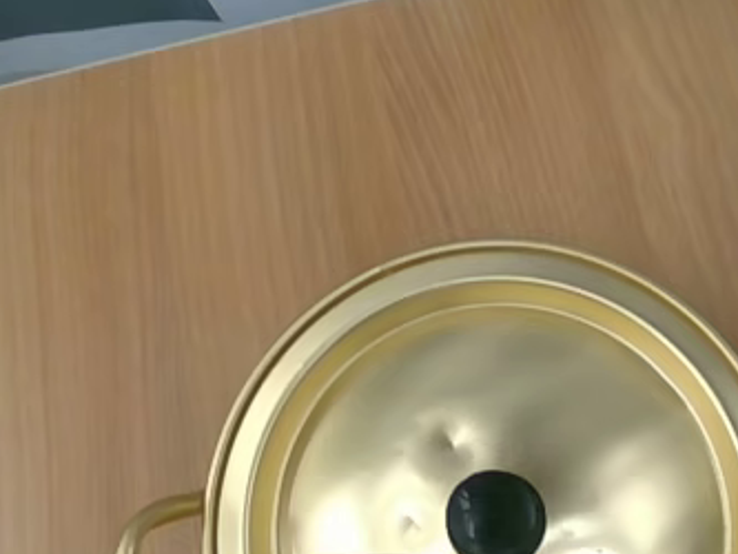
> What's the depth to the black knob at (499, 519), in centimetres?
Around 21.6 centimetres
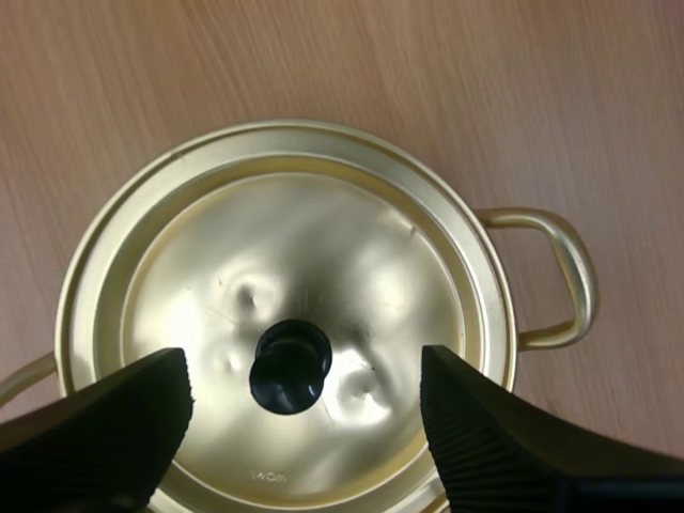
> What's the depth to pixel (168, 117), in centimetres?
Around 22.3 centimetres
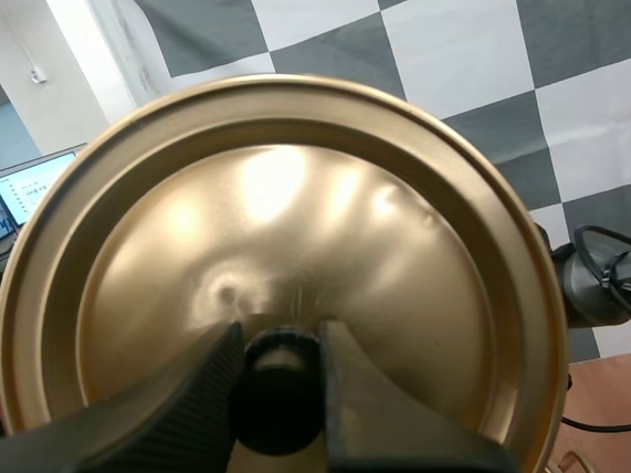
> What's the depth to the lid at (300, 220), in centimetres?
Around 14.1 centimetres
